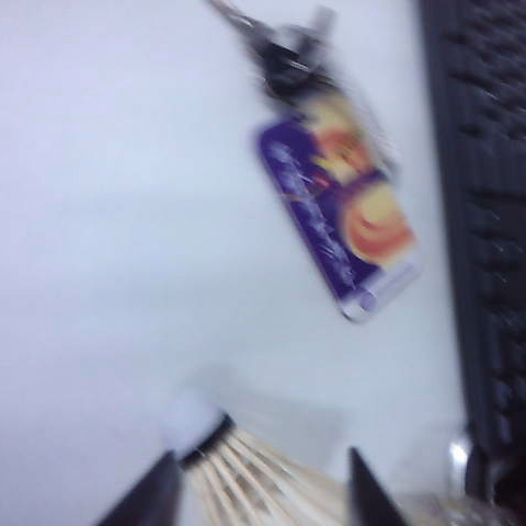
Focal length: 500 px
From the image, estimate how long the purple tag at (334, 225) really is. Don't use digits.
Eleven centimetres.
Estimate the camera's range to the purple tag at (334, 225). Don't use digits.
Twenty-six centimetres.
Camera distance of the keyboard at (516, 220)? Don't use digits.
Thirty-one centimetres.
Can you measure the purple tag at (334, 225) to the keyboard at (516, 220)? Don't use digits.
Thirteen centimetres.
